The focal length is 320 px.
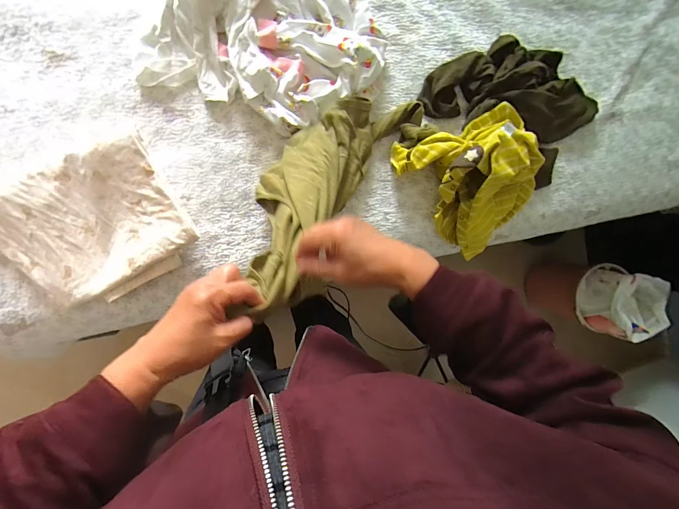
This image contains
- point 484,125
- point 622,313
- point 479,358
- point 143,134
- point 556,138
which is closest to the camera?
point 479,358

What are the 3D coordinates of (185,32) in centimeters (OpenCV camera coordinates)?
(-26.8, -38.7, 55.3)

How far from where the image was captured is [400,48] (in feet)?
2.17

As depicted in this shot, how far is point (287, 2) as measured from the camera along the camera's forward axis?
1.911 feet

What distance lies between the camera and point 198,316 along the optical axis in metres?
0.29

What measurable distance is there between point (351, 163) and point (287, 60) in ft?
0.72

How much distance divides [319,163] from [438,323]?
354mm

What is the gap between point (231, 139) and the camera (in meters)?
0.59

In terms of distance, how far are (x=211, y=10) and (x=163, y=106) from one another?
7.17 inches

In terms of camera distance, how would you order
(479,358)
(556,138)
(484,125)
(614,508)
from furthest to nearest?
1. (556,138)
2. (484,125)
3. (479,358)
4. (614,508)

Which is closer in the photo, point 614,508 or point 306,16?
point 614,508

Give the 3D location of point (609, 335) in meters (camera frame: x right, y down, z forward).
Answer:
(1.009, 0.302, 1.186)

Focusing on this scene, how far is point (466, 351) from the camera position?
307 millimetres

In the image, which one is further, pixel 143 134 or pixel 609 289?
pixel 609 289

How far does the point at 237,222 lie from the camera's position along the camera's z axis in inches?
24.02

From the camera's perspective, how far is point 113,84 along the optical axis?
0.55 m

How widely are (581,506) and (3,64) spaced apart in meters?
0.89

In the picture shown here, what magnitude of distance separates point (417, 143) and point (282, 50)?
306mm

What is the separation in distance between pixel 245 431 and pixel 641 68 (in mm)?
1206

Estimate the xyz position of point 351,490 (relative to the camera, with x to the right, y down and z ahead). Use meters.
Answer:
(0.007, 0.126, 0.169)

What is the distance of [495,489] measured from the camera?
16.9 centimetres

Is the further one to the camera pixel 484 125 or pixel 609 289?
pixel 609 289

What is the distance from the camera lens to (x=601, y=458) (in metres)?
0.17
